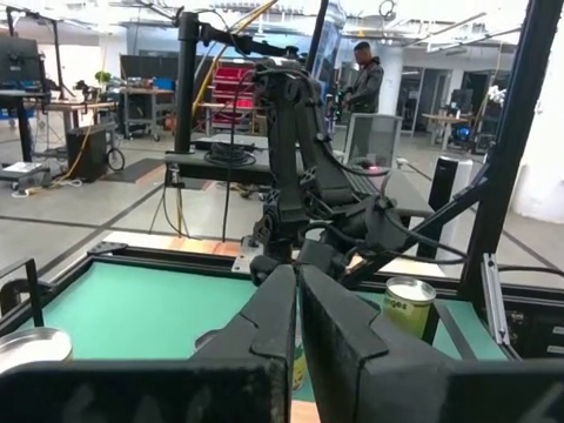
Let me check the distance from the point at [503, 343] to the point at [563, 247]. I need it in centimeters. 354.0 cm
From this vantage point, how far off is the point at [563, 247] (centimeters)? 344.1 cm
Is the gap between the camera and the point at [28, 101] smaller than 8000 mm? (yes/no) yes
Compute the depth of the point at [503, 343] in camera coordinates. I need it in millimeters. 609 mm
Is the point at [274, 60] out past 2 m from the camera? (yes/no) no
